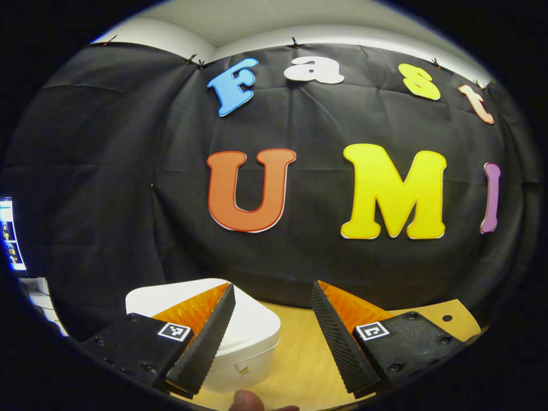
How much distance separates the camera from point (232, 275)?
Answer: The depth is 56.8 cm.
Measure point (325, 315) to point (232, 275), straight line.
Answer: It comes to 53.9 cm.
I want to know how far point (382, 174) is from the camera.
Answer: The depth is 41.6 cm.
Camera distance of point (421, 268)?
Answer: Around 37.5 cm.
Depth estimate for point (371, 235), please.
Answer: Roughly 42.5 cm.
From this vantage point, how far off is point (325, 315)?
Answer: It's roughly 9.6 cm from the lens.
